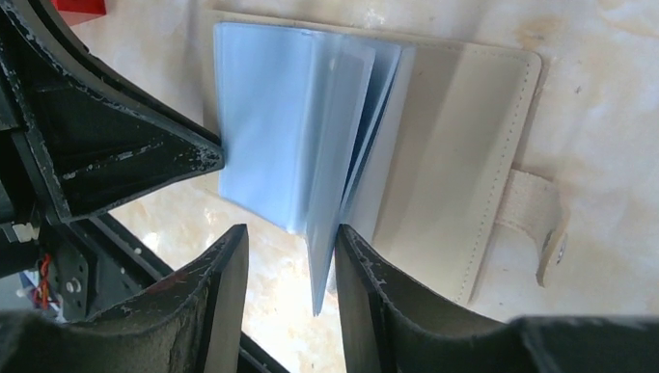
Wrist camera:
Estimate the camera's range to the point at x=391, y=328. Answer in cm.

6.7 centimeters

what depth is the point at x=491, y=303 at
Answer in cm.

17.2 centimeters

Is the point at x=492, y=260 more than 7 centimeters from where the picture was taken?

Yes

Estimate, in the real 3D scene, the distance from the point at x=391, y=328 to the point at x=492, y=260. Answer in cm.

11.5 centimeters

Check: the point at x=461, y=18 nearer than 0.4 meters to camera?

Yes

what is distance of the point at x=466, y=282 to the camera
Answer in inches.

6.9 inches

